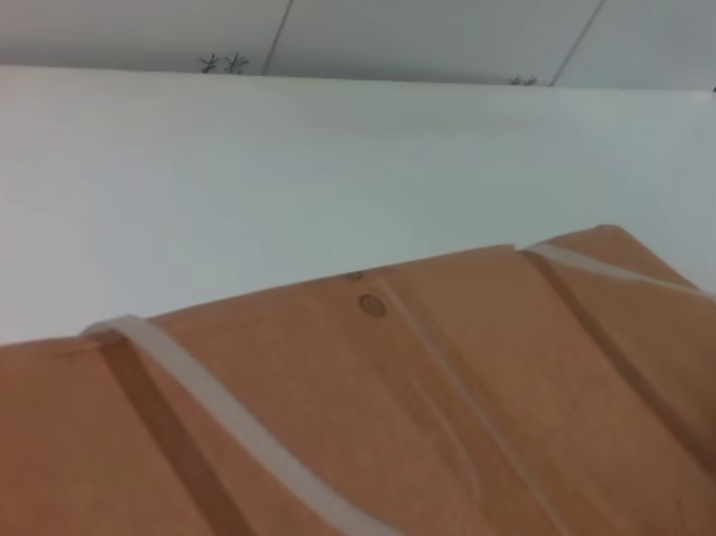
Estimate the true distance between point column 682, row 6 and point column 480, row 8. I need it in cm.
33.2 centimetres

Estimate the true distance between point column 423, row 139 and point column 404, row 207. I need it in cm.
13.5 centimetres

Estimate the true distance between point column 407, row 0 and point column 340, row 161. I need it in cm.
20.4 centimetres

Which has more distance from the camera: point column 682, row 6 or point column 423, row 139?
point column 682, row 6

